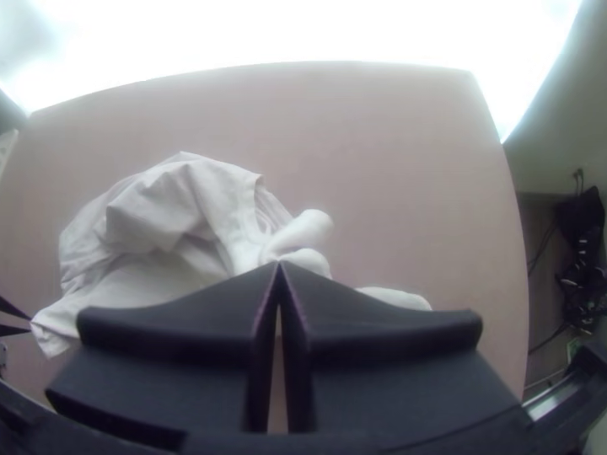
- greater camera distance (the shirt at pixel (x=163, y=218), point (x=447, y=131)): point (x=447, y=131)
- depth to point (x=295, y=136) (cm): 40.5
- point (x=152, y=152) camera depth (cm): 42.6
